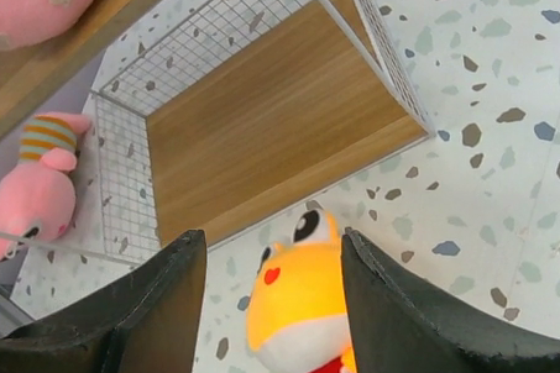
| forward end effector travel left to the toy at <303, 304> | 5.6 centimetres. |
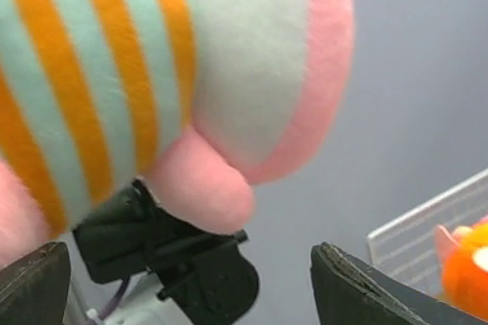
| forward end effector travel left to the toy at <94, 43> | 4.2 centimetres. |
